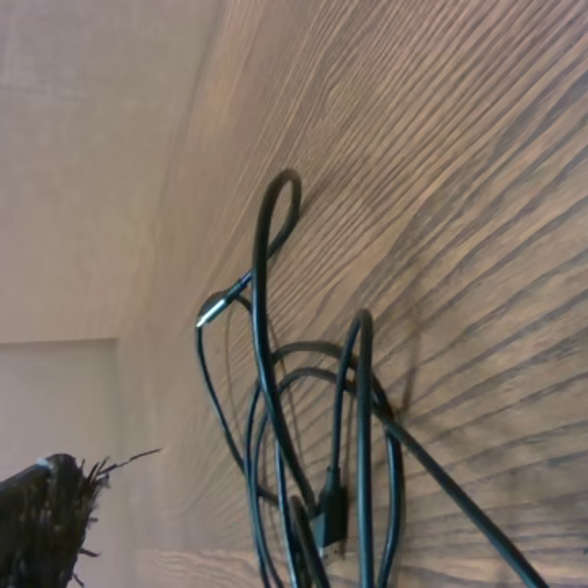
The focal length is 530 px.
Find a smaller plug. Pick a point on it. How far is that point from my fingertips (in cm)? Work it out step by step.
Where the fingertips would meet: pixel (357, 486), depth: about 9.5 cm
Smaller plug: pixel (332, 513), depth: about 24.9 cm
Forward = object depth - fingertip depth = 24.9 - 9.5 = 15.4 cm
Right of the fingertips: about -1.2 cm
Down from the fingertips: about 7.0 cm
Total distance = sqrt(forward^2 + right^2 + down^2) = sqrt(15.4^2 + (-1.2)^2 + 7.0^2) = 17.0 cm
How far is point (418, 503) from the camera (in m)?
0.20
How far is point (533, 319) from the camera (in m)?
0.15
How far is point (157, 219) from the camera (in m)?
0.62
